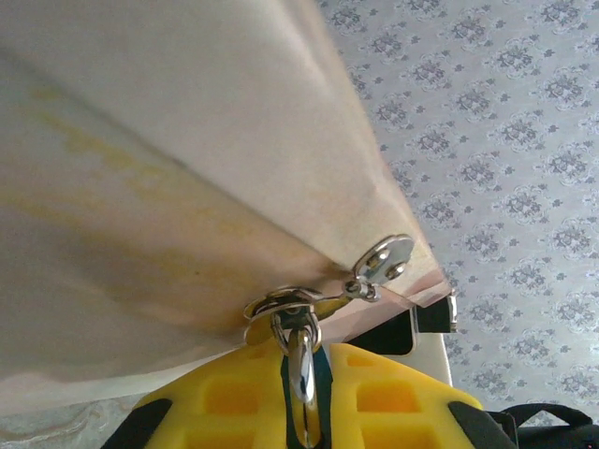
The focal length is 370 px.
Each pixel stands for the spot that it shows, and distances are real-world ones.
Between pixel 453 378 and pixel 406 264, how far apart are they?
64.1 cm

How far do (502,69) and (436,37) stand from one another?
0.117 meters

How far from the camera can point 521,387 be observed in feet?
1.955

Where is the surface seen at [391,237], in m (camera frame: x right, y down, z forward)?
(0.017, 0.002, 0.069)

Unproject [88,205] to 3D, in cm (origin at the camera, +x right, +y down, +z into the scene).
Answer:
(-2.7, -0.2, 4.5)

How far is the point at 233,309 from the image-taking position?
0.260 feet

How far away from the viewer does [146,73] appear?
36 millimetres

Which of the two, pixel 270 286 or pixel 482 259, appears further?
pixel 482 259

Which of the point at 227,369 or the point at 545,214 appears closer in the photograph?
the point at 227,369

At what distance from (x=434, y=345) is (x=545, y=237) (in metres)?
0.505

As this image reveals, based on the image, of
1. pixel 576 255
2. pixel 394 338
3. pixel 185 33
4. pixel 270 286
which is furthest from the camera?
pixel 576 255

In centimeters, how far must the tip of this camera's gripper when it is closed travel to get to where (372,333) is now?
10.4

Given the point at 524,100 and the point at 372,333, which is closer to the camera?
the point at 372,333

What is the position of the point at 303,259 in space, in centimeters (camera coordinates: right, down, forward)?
(0.0, 0.6, 6.5)

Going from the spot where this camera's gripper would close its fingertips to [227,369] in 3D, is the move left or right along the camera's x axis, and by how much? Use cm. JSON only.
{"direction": "left", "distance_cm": 1.7}

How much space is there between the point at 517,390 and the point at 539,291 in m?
0.169

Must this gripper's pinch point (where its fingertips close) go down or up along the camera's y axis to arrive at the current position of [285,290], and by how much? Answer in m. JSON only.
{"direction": "up", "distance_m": 0.022}

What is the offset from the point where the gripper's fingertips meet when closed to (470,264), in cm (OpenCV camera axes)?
(27.5, 3.0, 51.4)

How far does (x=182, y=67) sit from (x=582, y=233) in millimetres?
691

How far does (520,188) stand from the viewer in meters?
0.583

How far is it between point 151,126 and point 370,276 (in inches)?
2.01

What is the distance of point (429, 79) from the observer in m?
0.610

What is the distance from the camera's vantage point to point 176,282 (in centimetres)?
6.5

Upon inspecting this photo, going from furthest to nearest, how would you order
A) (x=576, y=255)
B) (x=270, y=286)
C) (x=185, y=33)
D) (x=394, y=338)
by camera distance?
(x=576, y=255), (x=394, y=338), (x=270, y=286), (x=185, y=33)

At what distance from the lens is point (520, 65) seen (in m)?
0.575

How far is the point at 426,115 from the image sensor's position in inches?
24.18

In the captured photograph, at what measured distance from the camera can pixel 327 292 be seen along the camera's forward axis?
0.078 m
